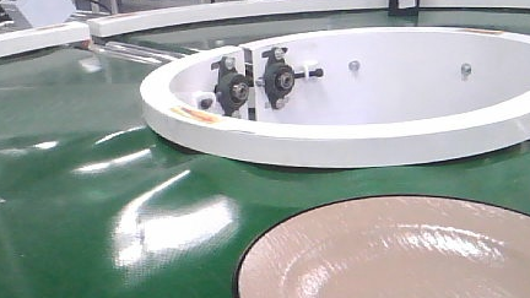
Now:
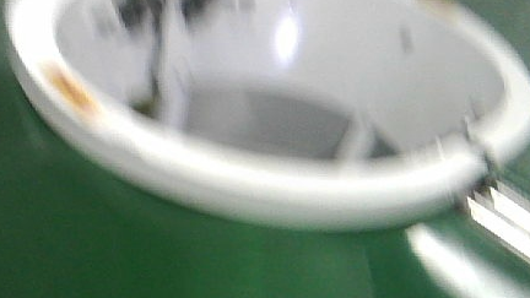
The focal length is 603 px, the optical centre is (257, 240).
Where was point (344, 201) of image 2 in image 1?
[437, 132]
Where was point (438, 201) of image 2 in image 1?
[527, 130]
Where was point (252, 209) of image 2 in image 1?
[357, 154]
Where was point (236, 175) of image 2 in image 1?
[338, 130]
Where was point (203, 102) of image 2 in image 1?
hidden
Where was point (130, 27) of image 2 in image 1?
[229, 109]
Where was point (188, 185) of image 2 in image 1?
[300, 146]
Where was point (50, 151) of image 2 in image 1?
[185, 158]
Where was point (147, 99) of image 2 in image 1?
hidden
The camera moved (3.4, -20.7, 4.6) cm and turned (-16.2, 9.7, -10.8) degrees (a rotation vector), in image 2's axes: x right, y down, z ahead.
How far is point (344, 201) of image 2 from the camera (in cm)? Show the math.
Match in image 1: (437, 132)
Lens distortion: small
Corrected for the turn = (437, 132) rotated by (16.2, -9.7, 10.8) degrees = (375, -20)
Disparity in y = -20 - 201 = -221 px
Pixels from centre = -20 - 240 = -260 px
Depth = (focal length × move down - pixels from centre × move ahead) / disparity = (603 × (-20.7) - (-260) × 4.6) / (-221) = (-12482.1 - (-1196)) / (-221) = -11286.1 / (-221) = 51.1 cm
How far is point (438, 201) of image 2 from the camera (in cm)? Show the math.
Match in image 1: (527, 130)
Lens distortion: small
Corrected for the turn = (527, 130) rotated by (16.2, -9.7, 10.8) degrees = (461, 0)
Disparity in y = 0 - 201 = -201 px
Pixels from centre = 0 - 240 = -240 px
Depth = (focal length × move down - pixels from centre × move ahead) / disparity = (603 × (-20.7) - (-240) × 4.6) / (-201) = (-12482.1 - (-1104)) / (-201) = -11378.1 / (-201) = 56.6 cm
